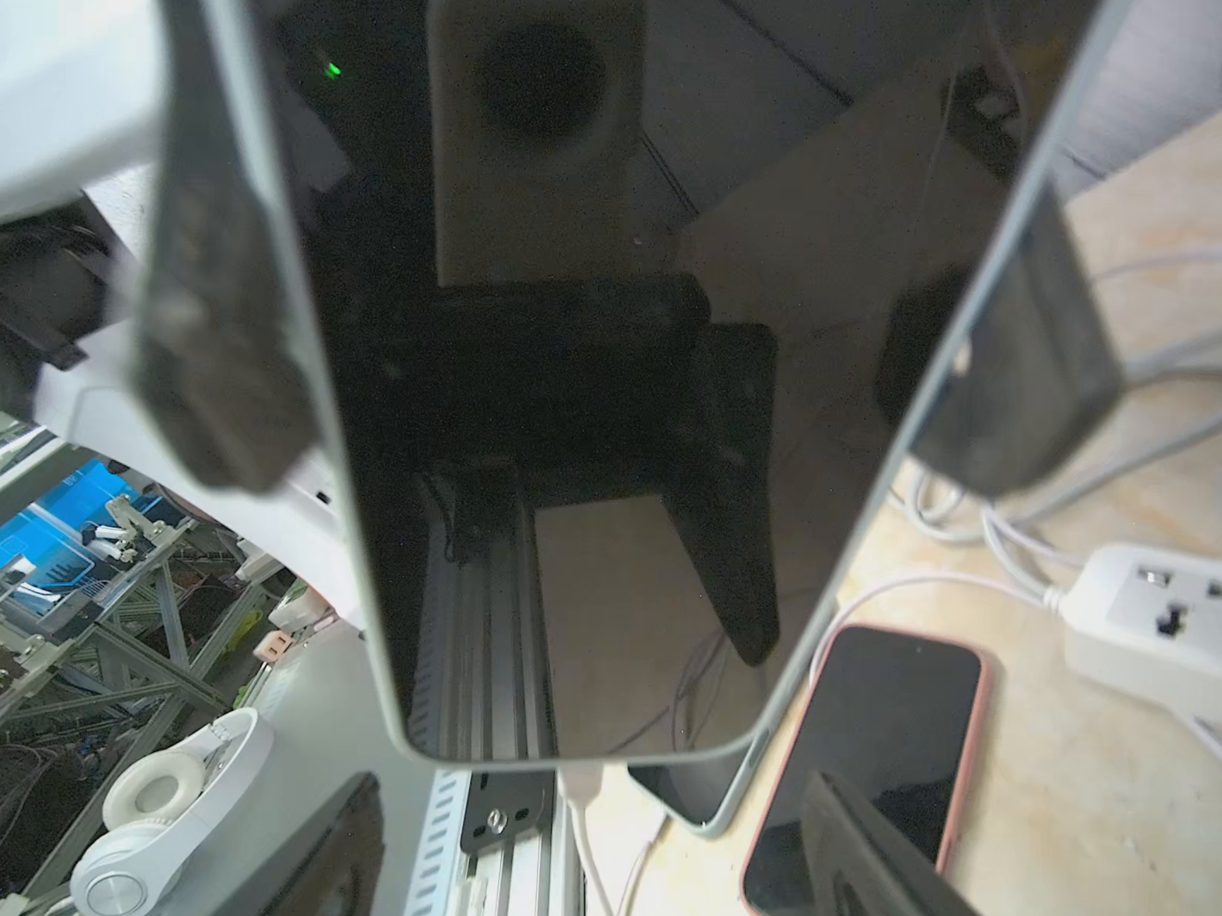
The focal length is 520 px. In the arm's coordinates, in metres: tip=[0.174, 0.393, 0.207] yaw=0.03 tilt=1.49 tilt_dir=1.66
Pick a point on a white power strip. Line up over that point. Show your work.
White power strip: at (1192, 625)
Spot straight below the gripper: below the image
Offset right in the image ~ 0.159 m
Offset up in the image ~ 0.083 m
Image right, in the arm's axes = (cos(yaw), sin(yaw)) = (cos(0.03), sin(0.03)) = (1.000, 0.030)
Image up, in the arm's axes = (-sin(yaw), cos(yaw)) = (-0.030, 1.000)
Move = offset right * image right + offset up * image up = 0.159 * (1.000, 0.030) + 0.083 * (-0.030, 1.000) = (0.157, 0.088) m
New position = tip + move = (0.174, 0.393) + (0.157, 0.088) = (0.331, 0.481) m
Length of the move = sqrt(0.157**2 + 0.088**2) = 0.180 m
Lined up already (within 0.02 m)? 0.180 >= 0.02, so no
